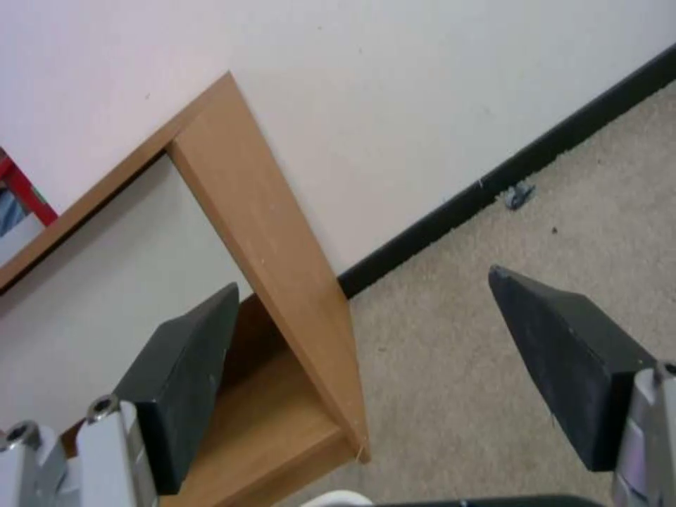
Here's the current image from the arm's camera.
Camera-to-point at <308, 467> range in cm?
roughly 54.8 cm

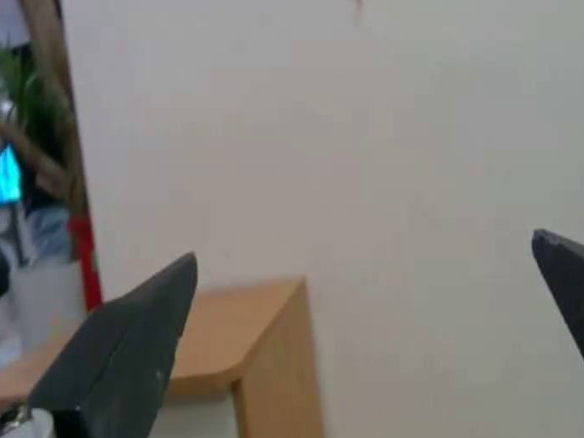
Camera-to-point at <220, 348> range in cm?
roughly 52.3 cm

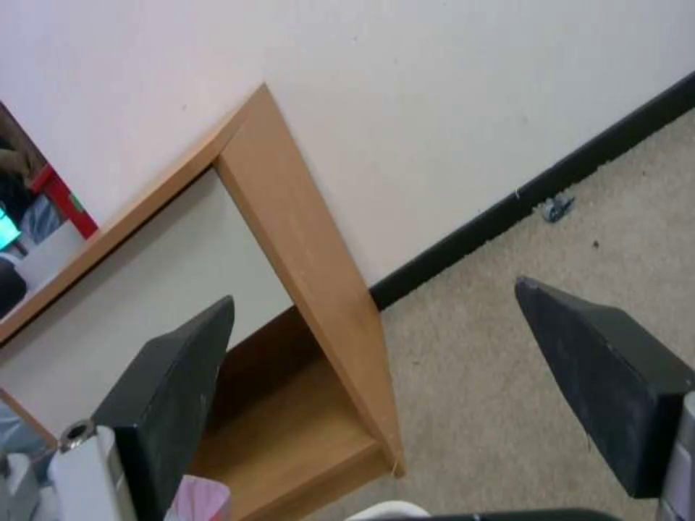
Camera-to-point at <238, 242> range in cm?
roughly 40.8 cm

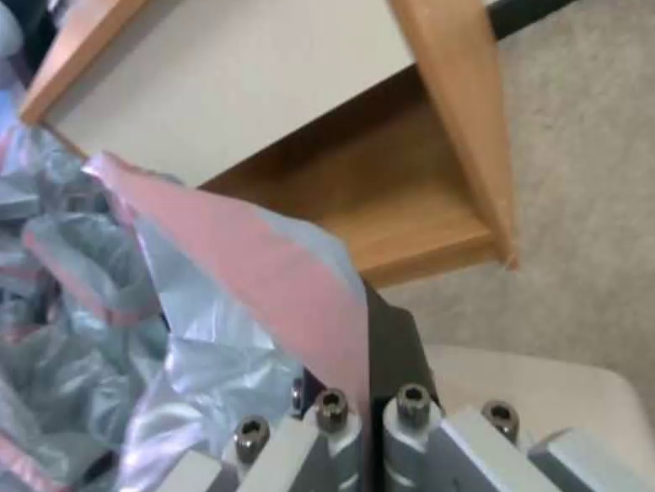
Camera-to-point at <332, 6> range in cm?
roughly 33.8 cm

